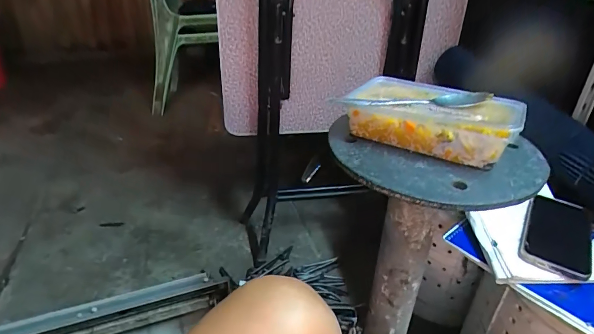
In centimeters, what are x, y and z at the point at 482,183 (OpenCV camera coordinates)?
(16.3, 1.4, 32.7)

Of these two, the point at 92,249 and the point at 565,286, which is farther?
the point at 92,249

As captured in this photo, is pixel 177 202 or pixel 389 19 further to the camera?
pixel 177 202

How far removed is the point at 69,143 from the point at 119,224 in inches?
24.79

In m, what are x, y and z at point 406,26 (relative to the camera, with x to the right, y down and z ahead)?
(0.255, -0.327, 0.864)

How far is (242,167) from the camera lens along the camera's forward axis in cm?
163.0

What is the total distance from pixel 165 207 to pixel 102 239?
0.712ft

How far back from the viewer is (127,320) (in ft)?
2.344

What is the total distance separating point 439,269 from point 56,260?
100.6cm

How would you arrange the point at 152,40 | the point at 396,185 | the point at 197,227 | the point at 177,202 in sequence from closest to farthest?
the point at 396,185 < the point at 197,227 < the point at 177,202 < the point at 152,40

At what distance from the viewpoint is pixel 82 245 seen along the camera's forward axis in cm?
109.5

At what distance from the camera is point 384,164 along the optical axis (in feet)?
1.138

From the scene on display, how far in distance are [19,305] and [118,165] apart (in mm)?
690

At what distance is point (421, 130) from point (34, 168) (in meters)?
1.666

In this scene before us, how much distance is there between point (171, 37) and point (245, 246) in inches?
40.04

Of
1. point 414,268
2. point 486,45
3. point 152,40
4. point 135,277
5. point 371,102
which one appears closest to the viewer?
point 371,102

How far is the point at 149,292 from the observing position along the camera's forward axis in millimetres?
728

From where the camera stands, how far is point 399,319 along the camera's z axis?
508 mm

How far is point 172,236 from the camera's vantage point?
1127mm

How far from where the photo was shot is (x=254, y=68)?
86.4cm

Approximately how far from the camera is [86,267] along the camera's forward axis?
1009mm

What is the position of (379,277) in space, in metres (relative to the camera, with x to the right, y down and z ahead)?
(0.109, 0.147, 0.494)

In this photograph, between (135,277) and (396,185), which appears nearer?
(396,185)
